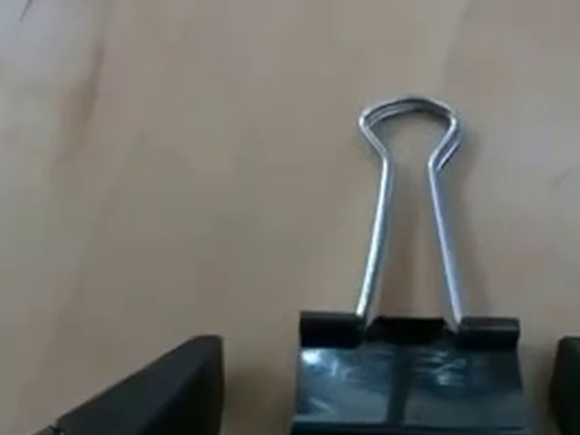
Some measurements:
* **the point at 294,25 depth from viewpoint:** 12 cm.
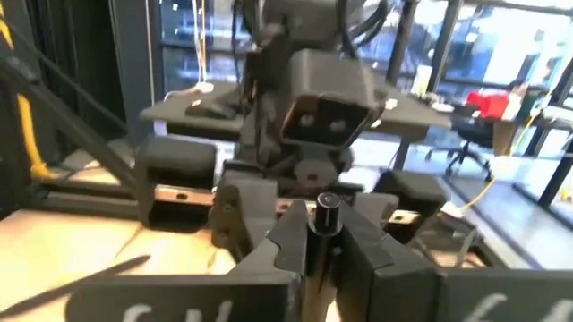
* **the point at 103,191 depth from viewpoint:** 47 cm.
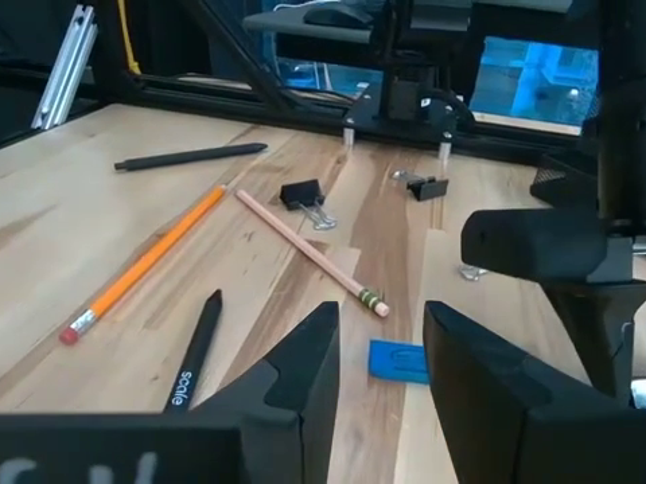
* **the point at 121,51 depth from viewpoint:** 53 cm.
